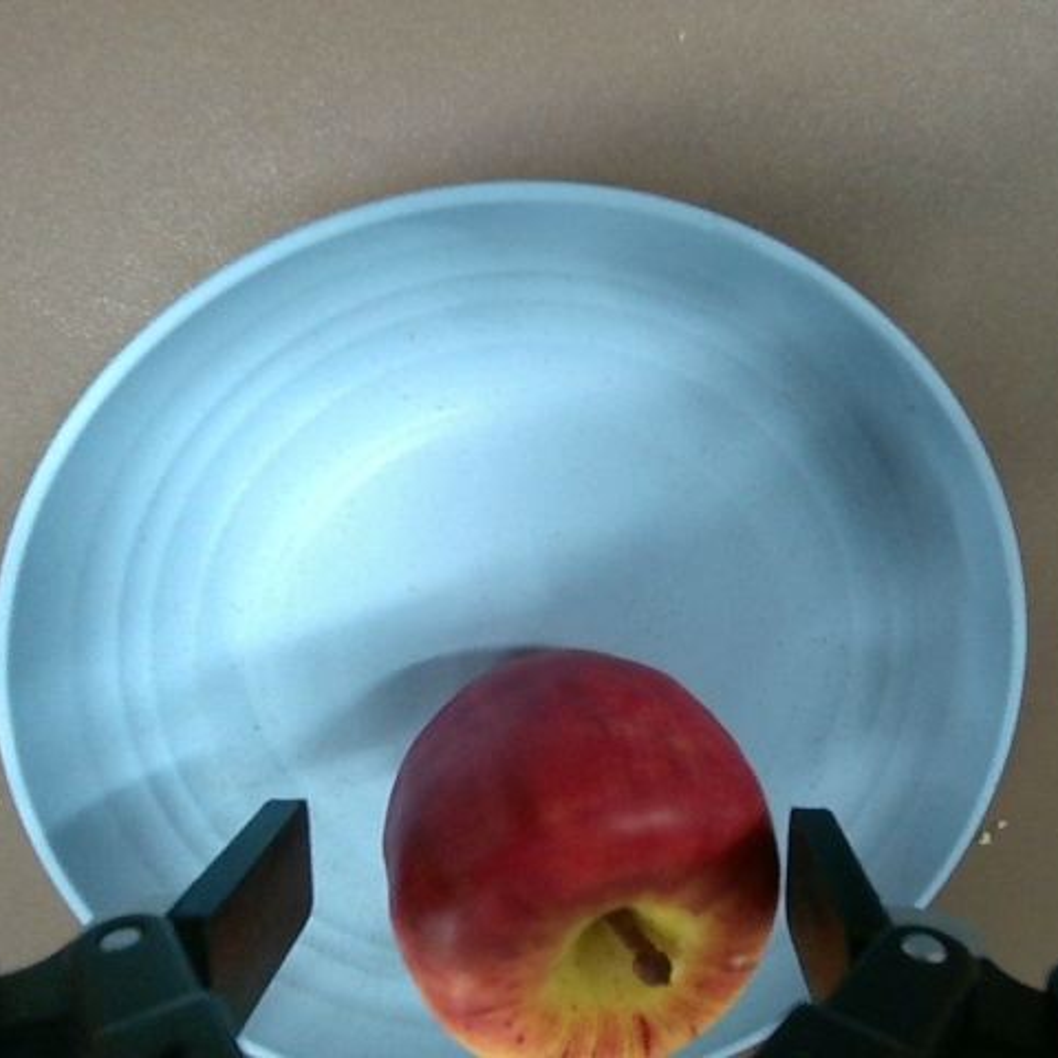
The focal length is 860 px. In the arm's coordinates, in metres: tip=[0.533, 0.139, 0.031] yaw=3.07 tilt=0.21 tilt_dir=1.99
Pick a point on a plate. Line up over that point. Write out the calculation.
Plate: at (461, 428)
Going straight down, the gripper lands at: (550, 861)
Offset right in the picture: about -0.013 m
Offset up in the picture: about 0.080 m
Picture right, in the arm's axes = (cos(yaw), sin(yaw)) = (cos(3.07), sin(3.07)) = (-0.997, 0.072)
Picture up, in the arm's axes = (-sin(yaw), cos(yaw)) = (-0.072, -0.997)
Move = offset right * picture right + offset up * picture up = -0.013 * (-0.997, 0.072) + 0.080 * (-0.072, -0.997) = (0.007, -0.081) m
Target = tip + move = (0.533, 0.139) + (0.007, -0.081) = (0.540, 0.058) m
Distance to move = sqrt(0.007^2 + (-0.081)^2) = 0.081 m
Lined up already (within 0.02 m)? 0.081 >= 0.02, so no
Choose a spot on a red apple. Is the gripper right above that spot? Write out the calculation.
Red apple: at (580, 847)
Going straight down, the gripper lands at: (550, 861)
Offset right in the picture: about 0.004 m
Offset up in the picture: about 0.022 m
Picture right, in the arm's axes = (cos(yaw), sin(yaw)) = (cos(3.07), sin(3.07)) = (-0.997, 0.072)
Picture up, in the arm's axes = (-sin(yaw), cos(yaw)) = (-0.072, -0.997)
Move = offset right * picture right + offset up * picture up = 0.004 * (-0.997, 0.072) + 0.022 * (-0.072, -0.997) = (-0.006, -0.022) m
Target = tip + move = (0.533, 0.139) + (-0.006, -0.022) = (0.527, 0.117) m
Distance to move = sqrt((-0.006)^2 + (-0.022)^2) = 0.023 m
Lined up (within 0.02 m)? 0.023 >= 0.02, so no
